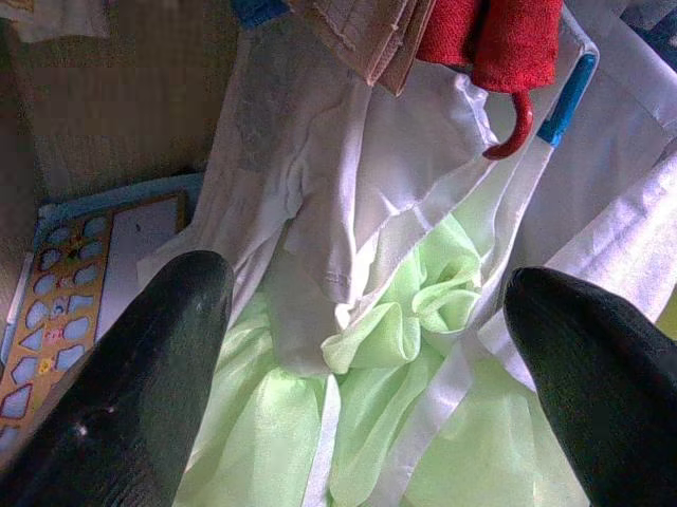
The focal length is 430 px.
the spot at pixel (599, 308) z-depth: 73 millimetres
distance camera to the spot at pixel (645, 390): 60 millimetres
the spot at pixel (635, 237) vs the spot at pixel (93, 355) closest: the spot at pixel (93, 355)
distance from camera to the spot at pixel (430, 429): 312 millimetres
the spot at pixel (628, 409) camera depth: 64 millimetres
